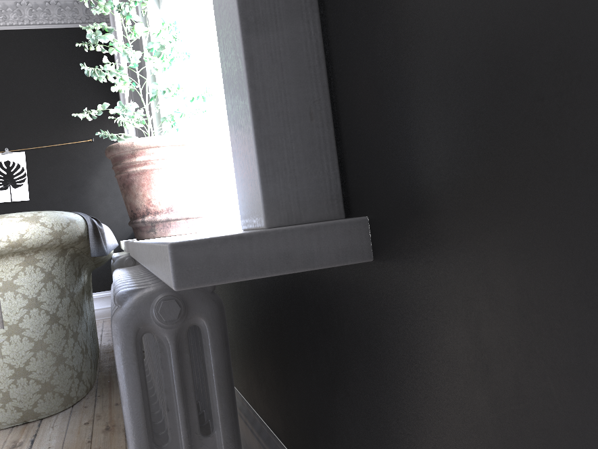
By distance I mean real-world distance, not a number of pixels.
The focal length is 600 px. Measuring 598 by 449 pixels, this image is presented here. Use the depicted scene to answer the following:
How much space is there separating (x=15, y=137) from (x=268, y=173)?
6.89 metres

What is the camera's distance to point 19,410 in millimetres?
3159

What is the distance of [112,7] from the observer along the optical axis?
7.33 feet

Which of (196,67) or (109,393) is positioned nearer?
(196,67)

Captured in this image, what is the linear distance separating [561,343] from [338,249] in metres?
0.39

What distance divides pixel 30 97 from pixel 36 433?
506 centimetres

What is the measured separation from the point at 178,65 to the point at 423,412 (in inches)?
79.5

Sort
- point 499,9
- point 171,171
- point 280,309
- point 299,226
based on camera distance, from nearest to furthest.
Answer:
point 499,9, point 299,226, point 280,309, point 171,171

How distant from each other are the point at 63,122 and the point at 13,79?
73 cm

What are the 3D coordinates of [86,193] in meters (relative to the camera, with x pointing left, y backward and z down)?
(2.56, -7.14, -0.38)

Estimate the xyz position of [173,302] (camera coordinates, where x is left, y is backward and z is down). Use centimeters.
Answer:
(27, -126, 17)

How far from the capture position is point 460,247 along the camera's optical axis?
2.20 feet

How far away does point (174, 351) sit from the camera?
1.28 meters

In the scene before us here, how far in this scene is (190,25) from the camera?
2588mm

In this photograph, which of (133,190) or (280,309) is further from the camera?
(133,190)

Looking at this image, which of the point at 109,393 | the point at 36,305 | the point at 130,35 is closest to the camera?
the point at 130,35

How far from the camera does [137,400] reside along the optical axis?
1.26 metres

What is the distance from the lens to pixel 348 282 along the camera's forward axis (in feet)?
3.29

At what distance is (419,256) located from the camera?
0.76 metres

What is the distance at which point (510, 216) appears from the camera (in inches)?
22.9

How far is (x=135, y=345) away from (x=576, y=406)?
0.94m

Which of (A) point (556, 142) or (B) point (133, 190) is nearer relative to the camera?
(A) point (556, 142)

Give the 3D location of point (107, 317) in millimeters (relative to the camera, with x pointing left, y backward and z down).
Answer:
(2303, -7137, 1119)
